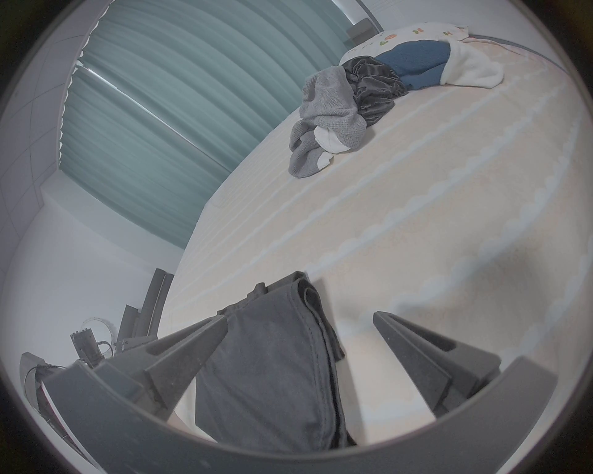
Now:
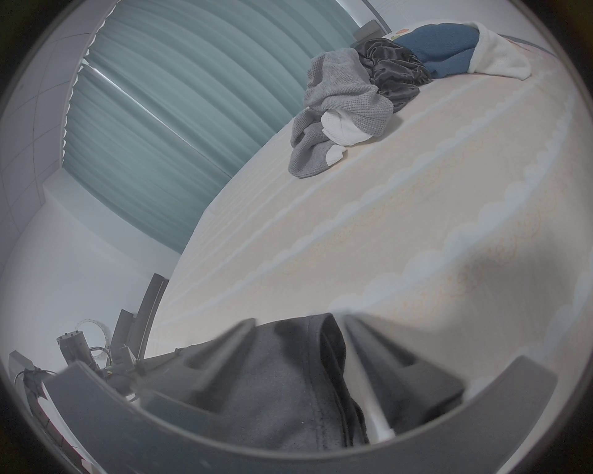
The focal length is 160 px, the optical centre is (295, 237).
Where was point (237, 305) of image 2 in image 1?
[255, 273]
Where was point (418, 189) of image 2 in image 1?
[373, 188]
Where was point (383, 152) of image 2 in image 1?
[357, 161]
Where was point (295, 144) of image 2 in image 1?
[293, 149]
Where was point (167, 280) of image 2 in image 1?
[170, 273]
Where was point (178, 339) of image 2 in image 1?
[197, 315]
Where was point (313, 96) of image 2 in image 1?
[307, 112]
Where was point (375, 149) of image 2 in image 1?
[353, 158]
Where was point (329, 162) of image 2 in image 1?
[319, 167]
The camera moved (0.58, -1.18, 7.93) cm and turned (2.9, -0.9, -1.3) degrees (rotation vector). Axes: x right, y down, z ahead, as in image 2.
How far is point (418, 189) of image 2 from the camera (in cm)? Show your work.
In image 1: (373, 188)
Lens distortion: too large to triangulate
Depth ~ 10.2 cm
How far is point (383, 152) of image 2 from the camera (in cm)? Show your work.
In image 1: (357, 161)
Lens distortion: too large to triangulate
Depth ~ 14.9 cm
